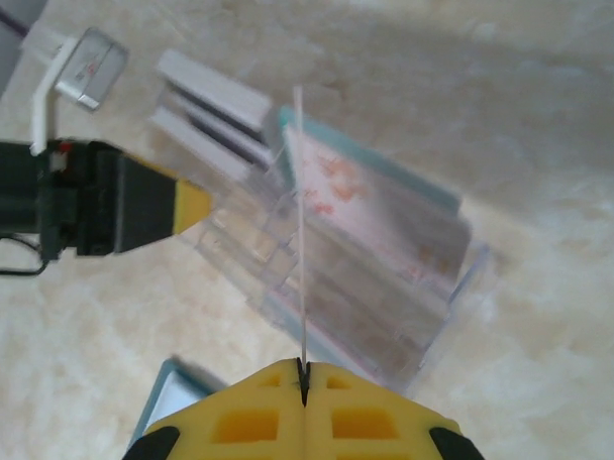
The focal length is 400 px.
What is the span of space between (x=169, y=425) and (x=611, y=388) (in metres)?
0.213

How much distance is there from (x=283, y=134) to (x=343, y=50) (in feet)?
0.527

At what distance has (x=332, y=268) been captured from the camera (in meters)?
0.265

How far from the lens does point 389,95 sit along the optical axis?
27.7 cm

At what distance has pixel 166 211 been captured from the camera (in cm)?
24.7

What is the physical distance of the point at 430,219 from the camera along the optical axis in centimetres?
13.6

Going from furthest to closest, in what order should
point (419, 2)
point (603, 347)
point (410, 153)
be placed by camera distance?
point (419, 2) > point (410, 153) > point (603, 347)

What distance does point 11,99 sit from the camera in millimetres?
535

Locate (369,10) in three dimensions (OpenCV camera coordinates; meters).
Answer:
(0.047, -0.167, 0.301)

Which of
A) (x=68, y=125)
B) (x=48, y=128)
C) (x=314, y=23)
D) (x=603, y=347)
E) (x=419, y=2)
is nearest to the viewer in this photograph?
(x=603, y=347)

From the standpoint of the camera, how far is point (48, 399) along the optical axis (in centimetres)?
36.4

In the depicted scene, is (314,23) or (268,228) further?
(314,23)

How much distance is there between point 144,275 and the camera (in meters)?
0.344

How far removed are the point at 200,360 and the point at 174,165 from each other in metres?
0.173

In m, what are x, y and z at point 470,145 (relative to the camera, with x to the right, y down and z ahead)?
(0.100, -0.052, 0.245)

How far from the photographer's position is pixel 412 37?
0.279 meters

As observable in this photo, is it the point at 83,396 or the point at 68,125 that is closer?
the point at 83,396

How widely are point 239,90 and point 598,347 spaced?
0.212 metres

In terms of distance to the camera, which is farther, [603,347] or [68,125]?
[68,125]

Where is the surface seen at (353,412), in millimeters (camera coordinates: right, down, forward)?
(8, 32, 69)

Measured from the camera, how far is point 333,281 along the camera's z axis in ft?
0.861

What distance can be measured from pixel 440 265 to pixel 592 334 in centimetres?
11.0

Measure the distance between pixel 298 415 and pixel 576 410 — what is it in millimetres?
191
